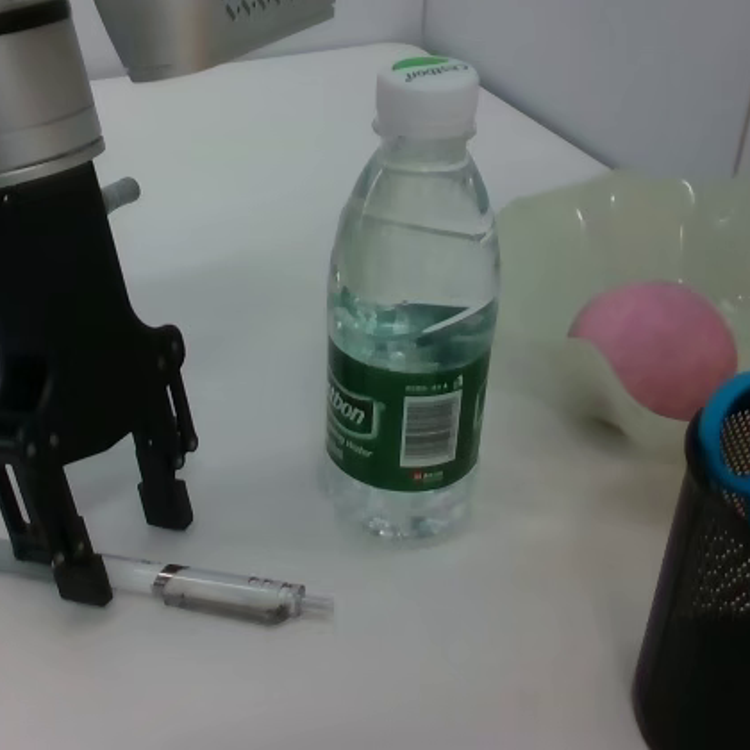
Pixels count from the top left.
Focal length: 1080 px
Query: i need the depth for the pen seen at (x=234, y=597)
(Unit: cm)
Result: Roughly 38.5 cm
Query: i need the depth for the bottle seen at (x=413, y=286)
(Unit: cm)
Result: Roughly 35.7 cm
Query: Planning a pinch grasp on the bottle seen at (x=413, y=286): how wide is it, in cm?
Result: Roughly 5.6 cm
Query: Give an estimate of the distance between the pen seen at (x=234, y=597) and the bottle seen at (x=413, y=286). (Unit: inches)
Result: Roughly 5.0 in
